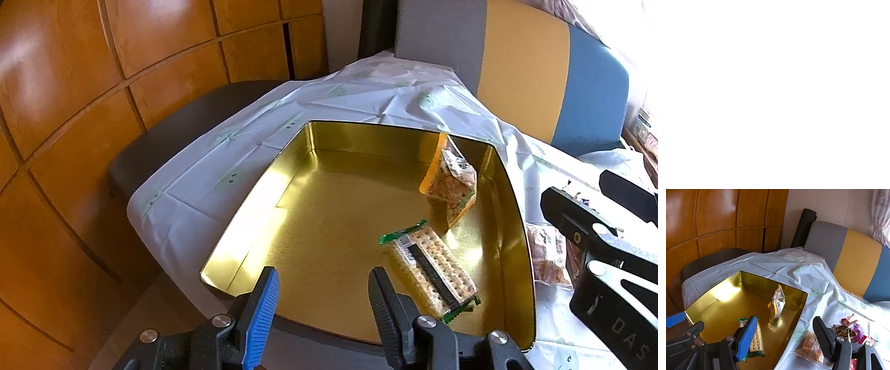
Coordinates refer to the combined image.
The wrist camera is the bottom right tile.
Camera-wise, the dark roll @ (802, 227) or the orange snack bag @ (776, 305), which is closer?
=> The closer one is the orange snack bag.
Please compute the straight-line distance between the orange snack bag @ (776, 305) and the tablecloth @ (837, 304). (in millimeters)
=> The distance is about 255 mm.
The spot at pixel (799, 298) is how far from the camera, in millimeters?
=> Around 330 mm.
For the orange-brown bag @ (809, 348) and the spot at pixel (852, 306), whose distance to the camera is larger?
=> The spot at pixel (852, 306) is the farther one.
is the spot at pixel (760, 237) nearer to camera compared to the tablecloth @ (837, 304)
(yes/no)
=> No
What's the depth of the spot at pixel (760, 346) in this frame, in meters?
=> It's roughly 0.183 m from the lens.
